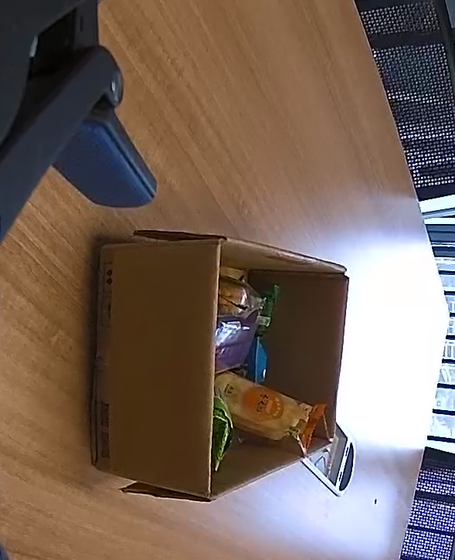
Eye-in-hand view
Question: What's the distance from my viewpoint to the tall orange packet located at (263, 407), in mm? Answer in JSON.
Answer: {"result_mm": 443}

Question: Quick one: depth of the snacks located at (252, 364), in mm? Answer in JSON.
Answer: {"result_mm": 477}

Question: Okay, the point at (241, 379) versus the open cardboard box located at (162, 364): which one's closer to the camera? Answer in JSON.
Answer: {"result": "open cardboard box located at (162, 364)"}

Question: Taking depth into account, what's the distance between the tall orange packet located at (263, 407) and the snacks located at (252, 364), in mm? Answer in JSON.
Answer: {"result_mm": 46}

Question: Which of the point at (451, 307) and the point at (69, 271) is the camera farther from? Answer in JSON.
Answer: {"result": "point at (451, 307)"}

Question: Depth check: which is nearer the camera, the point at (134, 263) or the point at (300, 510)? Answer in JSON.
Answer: {"result": "point at (134, 263)"}

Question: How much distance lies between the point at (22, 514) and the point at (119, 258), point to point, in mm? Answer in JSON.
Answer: {"result_mm": 171}

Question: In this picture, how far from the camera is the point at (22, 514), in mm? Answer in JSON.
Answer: {"result_mm": 319}

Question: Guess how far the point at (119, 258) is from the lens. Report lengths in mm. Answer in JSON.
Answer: {"result_mm": 362}

